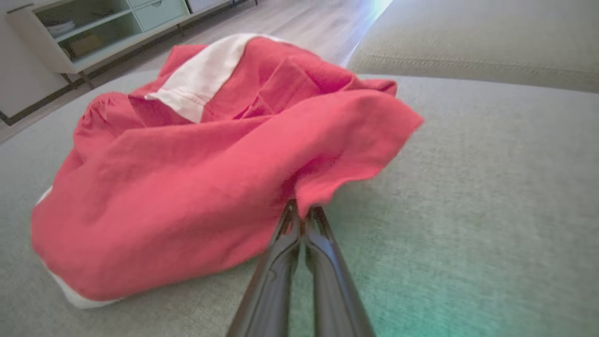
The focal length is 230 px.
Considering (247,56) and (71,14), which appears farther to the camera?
(71,14)

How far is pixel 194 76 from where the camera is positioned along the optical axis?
164 millimetres

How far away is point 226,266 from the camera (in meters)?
0.11

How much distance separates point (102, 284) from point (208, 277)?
0.05 meters

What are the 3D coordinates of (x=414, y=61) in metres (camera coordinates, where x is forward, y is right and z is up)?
(0.350, 0.177, 0.195)

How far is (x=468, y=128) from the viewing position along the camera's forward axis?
155 mm

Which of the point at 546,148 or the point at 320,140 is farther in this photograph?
the point at 546,148

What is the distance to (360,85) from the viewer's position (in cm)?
13.4

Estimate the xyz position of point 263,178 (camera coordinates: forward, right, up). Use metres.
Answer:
(0.101, -0.016, 0.004)

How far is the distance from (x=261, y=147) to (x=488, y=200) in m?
0.12

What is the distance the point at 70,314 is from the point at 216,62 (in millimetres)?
180

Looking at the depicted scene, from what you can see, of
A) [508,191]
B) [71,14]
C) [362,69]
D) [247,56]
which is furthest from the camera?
[71,14]

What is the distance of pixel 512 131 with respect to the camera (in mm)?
147

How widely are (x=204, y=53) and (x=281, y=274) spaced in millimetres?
179

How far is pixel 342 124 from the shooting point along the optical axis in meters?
0.10

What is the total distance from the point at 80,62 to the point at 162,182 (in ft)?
6.72

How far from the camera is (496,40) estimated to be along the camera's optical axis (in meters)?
0.31

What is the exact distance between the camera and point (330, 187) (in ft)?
0.31

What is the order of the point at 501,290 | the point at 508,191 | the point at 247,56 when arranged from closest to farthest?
the point at 501,290, the point at 508,191, the point at 247,56

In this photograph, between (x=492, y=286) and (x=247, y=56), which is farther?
(x=247, y=56)

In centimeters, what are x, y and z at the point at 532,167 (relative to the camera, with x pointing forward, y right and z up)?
(12.4, 13.0, 1.1)

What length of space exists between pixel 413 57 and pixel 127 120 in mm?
386

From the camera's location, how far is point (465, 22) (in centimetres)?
34.8
